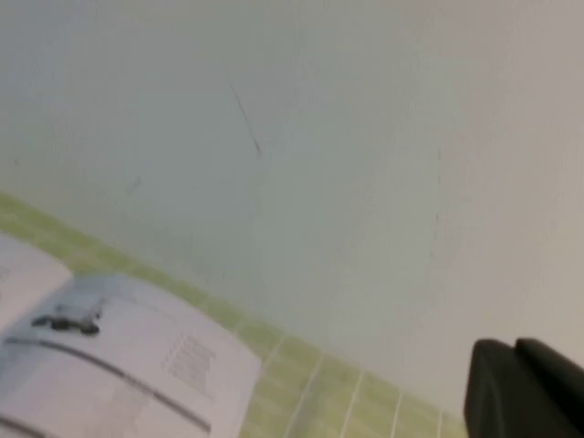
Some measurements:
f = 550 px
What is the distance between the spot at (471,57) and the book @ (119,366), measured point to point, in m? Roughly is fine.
around 0.37 metres

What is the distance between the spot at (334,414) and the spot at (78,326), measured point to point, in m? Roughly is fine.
around 0.26 metres

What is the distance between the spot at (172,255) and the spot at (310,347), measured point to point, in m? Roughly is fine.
around 0.19 metres

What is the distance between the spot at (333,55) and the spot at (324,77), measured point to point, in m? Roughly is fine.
around 0.02 metres

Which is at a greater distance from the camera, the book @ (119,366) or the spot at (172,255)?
the spot at (172,255)

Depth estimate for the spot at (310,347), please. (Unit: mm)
around 634 millimetres

